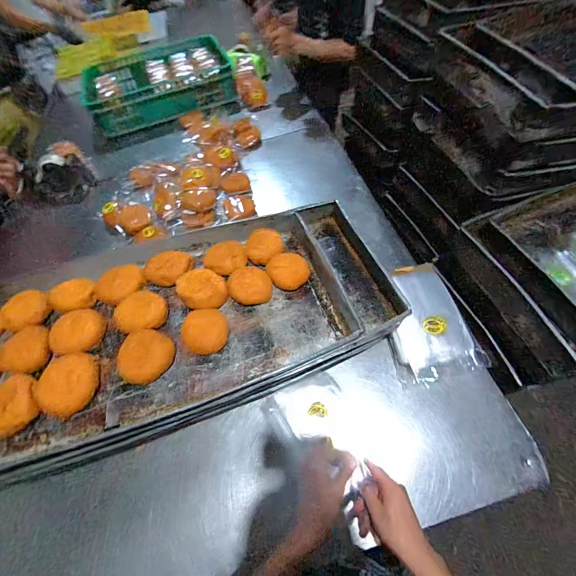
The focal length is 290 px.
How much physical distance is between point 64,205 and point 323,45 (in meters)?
1.28

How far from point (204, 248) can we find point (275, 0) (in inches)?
47.33

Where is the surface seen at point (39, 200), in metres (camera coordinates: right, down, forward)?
(-0.949, -0.335, 1.107)

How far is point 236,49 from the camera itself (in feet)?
4.84

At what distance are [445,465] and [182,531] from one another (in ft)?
1.72

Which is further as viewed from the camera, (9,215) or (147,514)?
(9,215)

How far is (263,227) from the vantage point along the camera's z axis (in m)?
0.75

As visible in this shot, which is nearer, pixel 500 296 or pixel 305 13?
pixel 500 296

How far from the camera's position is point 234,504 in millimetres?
564

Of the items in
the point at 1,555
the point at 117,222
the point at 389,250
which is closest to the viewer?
the point at 1,555

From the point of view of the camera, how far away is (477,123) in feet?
2.35

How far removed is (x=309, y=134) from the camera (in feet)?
4.04

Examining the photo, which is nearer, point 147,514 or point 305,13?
point 147,514

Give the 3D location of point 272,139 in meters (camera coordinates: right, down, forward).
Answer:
(-0.066, -0.619, 1.211)

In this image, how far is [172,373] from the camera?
22.43 inches

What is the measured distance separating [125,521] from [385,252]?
0.84 meters

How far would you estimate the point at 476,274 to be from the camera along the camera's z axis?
0.70 metres

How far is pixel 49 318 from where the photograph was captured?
651mm

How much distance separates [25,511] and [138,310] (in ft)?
1.32

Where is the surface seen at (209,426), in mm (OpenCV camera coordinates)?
(-174, 309, 645)

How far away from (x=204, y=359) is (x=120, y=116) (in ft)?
4.23

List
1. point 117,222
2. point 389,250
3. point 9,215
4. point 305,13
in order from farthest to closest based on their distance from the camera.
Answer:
point 305,13 > point 9,215 > point 117,222 > point 389,250

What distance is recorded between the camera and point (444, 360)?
0.63 m
